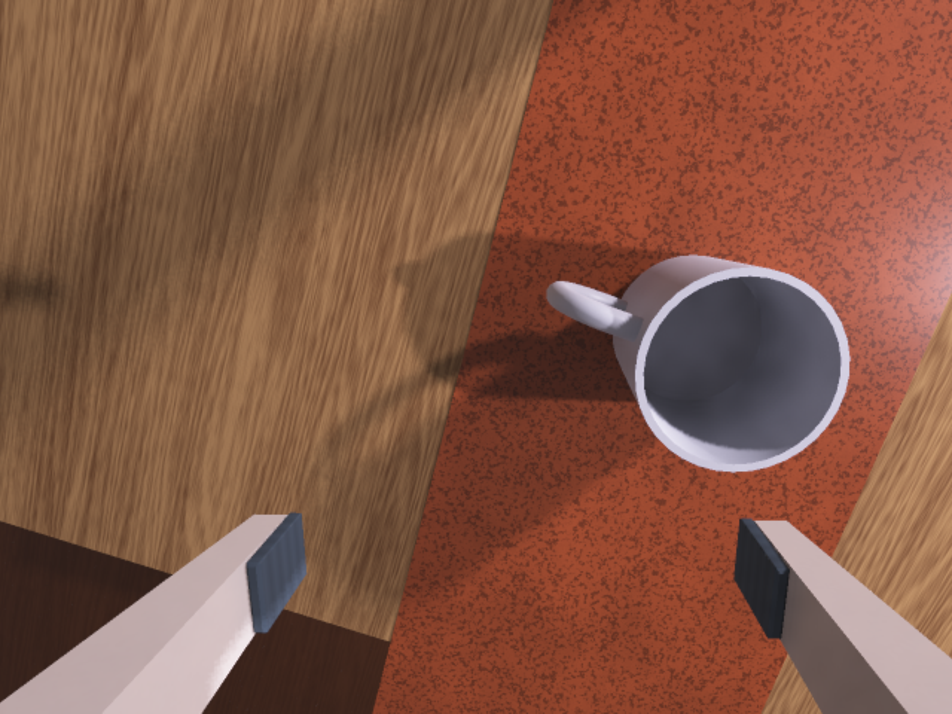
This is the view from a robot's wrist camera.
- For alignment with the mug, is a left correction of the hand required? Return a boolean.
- false
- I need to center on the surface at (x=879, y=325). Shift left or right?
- In the photo, the surface at (x=879, y=325) is found to the right of the gripper.
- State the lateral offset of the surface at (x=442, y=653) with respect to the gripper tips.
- Measured sideways from the fingers, the position of the surface at (x=442, y=653) is 5 centimeters to the left.
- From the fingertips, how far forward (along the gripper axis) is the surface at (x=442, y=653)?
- The forward distance from the fingertips along the gripper's axis to the surface at (x=442, y=653) is 20 centimeters.
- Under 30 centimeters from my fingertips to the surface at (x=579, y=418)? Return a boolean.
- true
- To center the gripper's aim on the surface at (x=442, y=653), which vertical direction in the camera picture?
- To point right at the surface at (x=442, y=653), the image-frame shift for the gripper is down.
